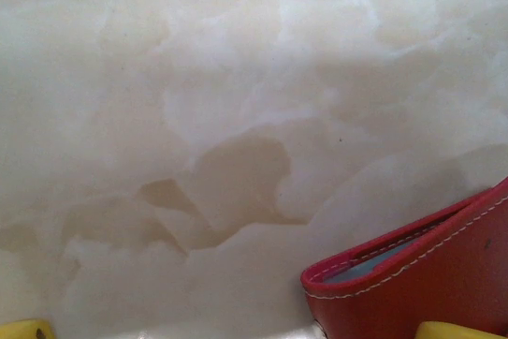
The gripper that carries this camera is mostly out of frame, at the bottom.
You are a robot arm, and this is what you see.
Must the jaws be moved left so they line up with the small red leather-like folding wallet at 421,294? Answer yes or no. No.
